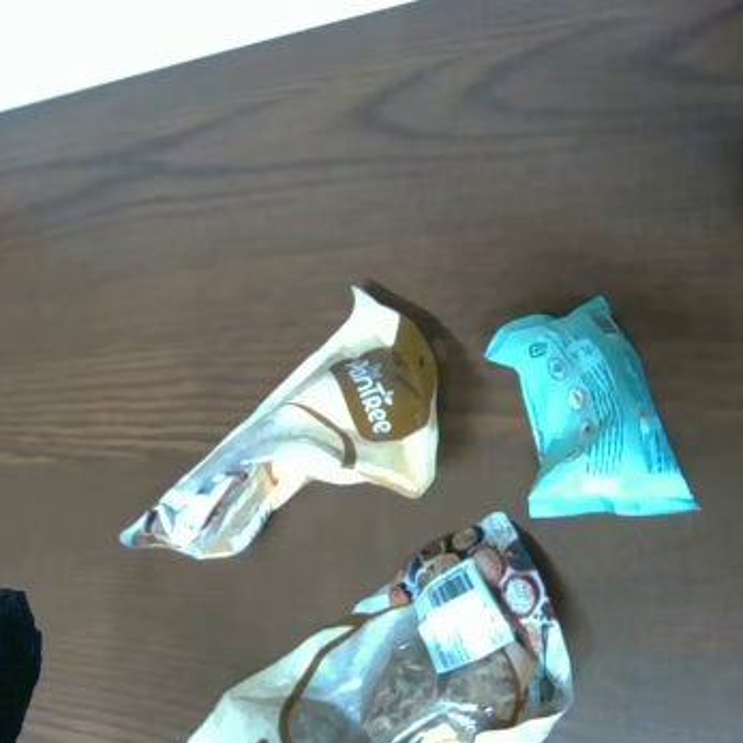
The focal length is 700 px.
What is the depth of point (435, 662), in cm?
33.2
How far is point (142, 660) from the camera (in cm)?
42.9
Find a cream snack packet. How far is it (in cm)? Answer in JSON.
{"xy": [339, 429], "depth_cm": 37.7}
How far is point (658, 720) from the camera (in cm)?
32.7
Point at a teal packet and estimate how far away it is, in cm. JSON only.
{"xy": [609, 467], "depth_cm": 33.5}
